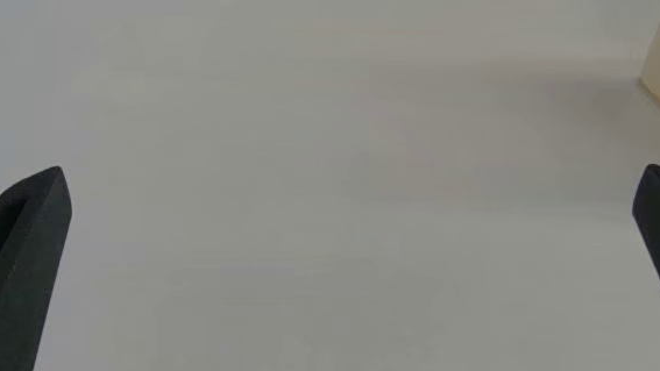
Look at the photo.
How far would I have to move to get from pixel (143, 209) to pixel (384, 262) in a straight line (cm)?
8.2 centimeters

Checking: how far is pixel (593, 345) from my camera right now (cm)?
22.3 centimeters

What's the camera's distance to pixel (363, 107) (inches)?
12.2 inches

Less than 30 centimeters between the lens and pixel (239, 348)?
yep

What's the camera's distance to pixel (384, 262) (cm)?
24.2 centimeters

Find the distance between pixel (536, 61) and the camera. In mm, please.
358 millimeters

